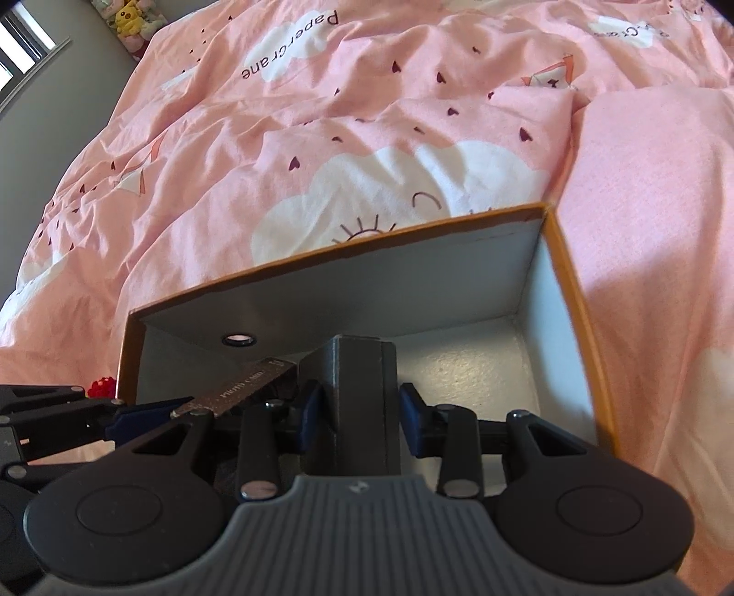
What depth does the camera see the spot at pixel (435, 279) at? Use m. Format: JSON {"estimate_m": 0.158}
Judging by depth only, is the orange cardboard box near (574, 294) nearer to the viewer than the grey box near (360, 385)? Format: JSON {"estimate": true}
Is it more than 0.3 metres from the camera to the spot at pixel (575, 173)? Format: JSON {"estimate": false}
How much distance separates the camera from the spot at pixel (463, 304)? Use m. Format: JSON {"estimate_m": 0.186}
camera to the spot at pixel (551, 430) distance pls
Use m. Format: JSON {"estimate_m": 0.078}
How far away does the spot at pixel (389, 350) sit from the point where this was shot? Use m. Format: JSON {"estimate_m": 0.149}
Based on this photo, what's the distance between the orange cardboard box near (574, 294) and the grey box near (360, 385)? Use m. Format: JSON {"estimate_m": 0.089}
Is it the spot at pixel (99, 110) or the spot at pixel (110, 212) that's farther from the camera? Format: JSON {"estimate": "spot at pixel (99, 110)"}
